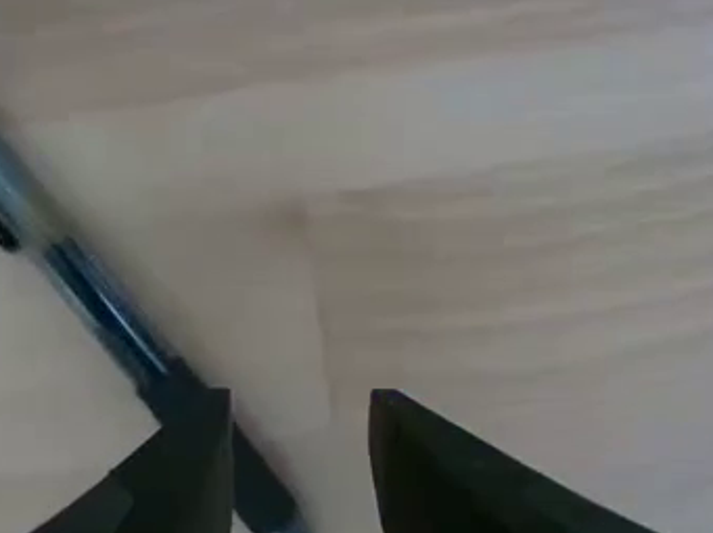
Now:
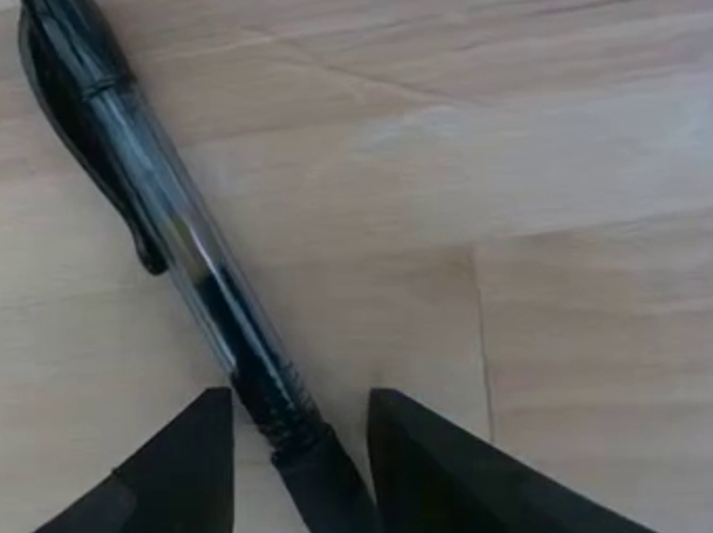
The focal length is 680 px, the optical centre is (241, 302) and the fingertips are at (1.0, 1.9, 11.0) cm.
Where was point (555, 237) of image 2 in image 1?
[377, 192]
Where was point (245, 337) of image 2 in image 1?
[102, 302]
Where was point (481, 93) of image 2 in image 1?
[300, 72]
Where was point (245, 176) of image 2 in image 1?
[87, 148]
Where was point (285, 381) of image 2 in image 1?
[142, 335]
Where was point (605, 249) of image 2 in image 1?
[421, 200]
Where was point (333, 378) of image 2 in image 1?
[185, 319]
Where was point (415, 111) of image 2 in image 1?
[243, 87]
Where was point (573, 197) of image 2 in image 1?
[386, 160]
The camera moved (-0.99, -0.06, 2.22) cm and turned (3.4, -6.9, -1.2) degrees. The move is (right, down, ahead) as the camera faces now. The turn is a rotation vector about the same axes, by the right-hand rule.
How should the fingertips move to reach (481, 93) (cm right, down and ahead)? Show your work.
Match in image 1: (300, 72)
Lens distortion: small
Corrected for the turn = (300, 72) rotated by (-3.4, 6.9, 1.2) degrees = (386, 115)
Disparity in x = 386 - 481 = -95 px
Pixels from centre = 386 - 241 = 145 px
Depth = (focal length × move right - pixels from centre × move ahead) / disparity = (680 × (-0.99) - 145 × 2.22) / (-95) = (-673.2 - 321.9) / (-95) = -995.1 / (-95) = 10.5 cm
Right of the camera = (x - centre x) × depth / focal length = (481 - 241) × 10.5 / 680 = 3.7 cm
Down from the camera = (y - centre y) × depth / focal length = (93 - 302) × 10.5 / 680 = -3.2 cm
Offset = (right, down, depth) - fingertips = (3.7, -3.2, 10.5) - (1.0, 1.9, 11.0) = (2.7, -5.1, -0.5) cm
Between the fingers? no
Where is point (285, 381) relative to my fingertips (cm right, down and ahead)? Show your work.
Match in image 1: (142, 335)
Lens distortion: small
Corrected for the turn = (142, 335) rotated by (-3.4, 6.9, 1.2) degrees = (223, 374)
Disparity in x = 223 - 285 = -62 px
Pixels from centre = 223 - 241 = -18 px
Depth = (focal length × move right - pixels from centre × move ahead) / disparity = (680 × (-0.99) - (-18) × 2.22) / (-62) = (-673.2 - (-39.96)) / (-62) = -633.24 / (-62) = 10.2 cm
Right of the camera = (x - centre x) × depth / focal length = (285 - 241) × 10.2 / 680 = 0.7 cm
Down from the camera = (y - centre y) × depth / focal length = (381 - 302) × 10.2 / 680 = 1.2 cm
Offset = (right, down, depth) - fingertips = (0.7, 1.2, 10.2) - (1.0, 1.9, 11.0) = (-0.3, -0.7, -0.8) cm
Between the fingers? yes
